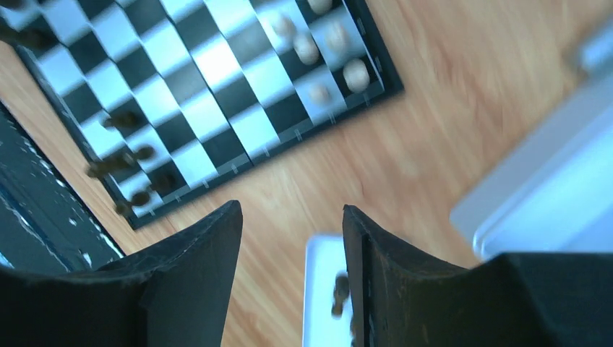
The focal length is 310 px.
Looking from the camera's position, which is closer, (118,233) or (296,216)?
(296,216)

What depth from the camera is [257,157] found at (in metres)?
0.272

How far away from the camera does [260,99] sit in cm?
25.9

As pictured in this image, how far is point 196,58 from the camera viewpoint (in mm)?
256

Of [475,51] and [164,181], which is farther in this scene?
[164,181]

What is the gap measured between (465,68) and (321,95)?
0.394ft

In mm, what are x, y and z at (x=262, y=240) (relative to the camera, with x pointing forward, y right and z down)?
(309, -40, 68)

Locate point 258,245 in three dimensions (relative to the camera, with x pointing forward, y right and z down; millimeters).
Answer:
(310, -45, 74)

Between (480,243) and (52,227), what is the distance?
41.4cm

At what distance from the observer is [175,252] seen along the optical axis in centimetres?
8.6

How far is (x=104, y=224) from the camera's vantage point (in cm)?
32.3

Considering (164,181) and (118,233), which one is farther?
(118,233)

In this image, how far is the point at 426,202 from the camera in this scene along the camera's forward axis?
283mm

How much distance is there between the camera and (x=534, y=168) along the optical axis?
0.226 metres

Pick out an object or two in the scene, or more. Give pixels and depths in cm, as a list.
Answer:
- tray (322, 304): 31.9 cm

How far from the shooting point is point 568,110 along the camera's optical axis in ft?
0.791

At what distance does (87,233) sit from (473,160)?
15.38 inches

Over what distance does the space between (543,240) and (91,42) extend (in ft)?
1.425
